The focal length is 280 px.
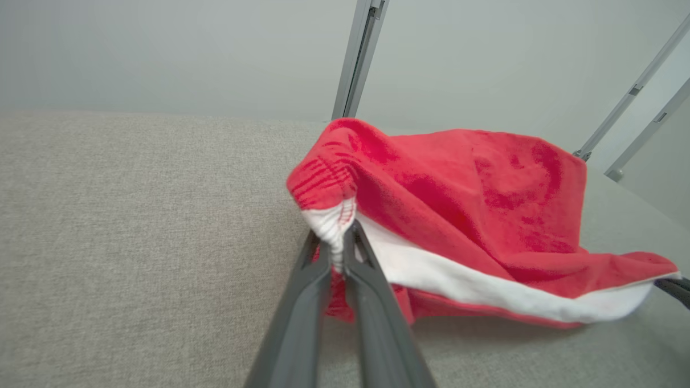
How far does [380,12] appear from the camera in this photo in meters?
0.594

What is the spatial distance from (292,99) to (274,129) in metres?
0.338

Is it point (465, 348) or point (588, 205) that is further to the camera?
point (588, 205)

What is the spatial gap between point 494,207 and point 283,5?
53.1cm

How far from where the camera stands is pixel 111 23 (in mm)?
457

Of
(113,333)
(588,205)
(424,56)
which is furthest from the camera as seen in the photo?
(424,56)

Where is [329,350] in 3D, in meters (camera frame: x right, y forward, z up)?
(-0.008, 0.143, -0.082)

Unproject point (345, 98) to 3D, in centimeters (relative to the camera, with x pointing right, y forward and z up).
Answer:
(0.2, 69.2, 23.0)

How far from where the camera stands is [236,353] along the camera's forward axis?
0.131 metres

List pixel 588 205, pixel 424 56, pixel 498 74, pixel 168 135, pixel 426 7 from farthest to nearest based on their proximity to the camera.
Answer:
pixel 498 74 > pixel 424 56 > pixel 426 7 > pixel 588 205 > pixel 168 135

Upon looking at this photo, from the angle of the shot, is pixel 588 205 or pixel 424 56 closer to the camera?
pixel 588 205

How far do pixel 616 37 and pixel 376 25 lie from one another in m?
0.769

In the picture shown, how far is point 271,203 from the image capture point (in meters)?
0.218

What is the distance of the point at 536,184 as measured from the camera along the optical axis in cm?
21.7

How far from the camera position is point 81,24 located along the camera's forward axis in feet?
1.459

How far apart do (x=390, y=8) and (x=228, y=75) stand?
0.362 metres

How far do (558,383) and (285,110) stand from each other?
640 millimetres

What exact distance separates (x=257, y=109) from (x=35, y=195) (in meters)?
0.492

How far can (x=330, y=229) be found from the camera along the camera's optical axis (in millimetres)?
92

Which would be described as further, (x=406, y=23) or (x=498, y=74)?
(x=498, y=74)

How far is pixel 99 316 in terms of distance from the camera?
0.424 ft

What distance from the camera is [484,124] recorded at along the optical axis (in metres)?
0.871

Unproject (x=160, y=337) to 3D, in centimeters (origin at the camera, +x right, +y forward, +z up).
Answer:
(-8.9, 12.9, -6.9)
